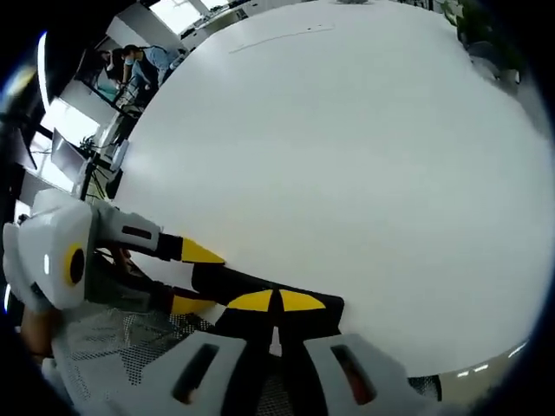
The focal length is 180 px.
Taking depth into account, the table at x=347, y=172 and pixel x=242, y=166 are 12 cm apart.
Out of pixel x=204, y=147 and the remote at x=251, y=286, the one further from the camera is pixel x=204, y=147.
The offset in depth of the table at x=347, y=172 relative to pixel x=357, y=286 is 3 cm.
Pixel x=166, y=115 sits 38 cm from the camera.
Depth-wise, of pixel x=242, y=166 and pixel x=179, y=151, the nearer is pixel x=242, y=166.
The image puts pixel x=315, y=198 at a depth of 16 cm.
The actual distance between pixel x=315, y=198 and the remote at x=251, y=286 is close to 10 cm.
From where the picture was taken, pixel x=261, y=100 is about 23 cm away.
